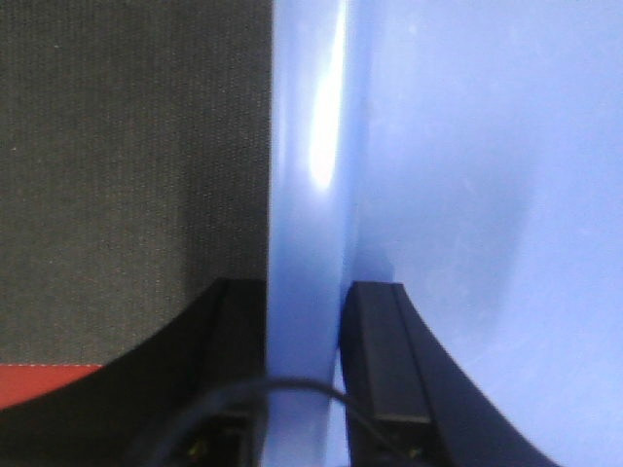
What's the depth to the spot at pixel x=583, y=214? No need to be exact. Somewhere near 14 cm.
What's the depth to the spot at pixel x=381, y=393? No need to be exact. Somewhere near 7 cm.
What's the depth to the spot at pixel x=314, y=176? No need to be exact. Somewhere near 9 cm.
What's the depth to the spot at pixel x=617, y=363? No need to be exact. Somewhere near 15 cm.
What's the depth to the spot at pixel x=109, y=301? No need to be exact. Somewhere near 21 cm.
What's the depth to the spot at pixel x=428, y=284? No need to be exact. Somewhere near 14 cm.
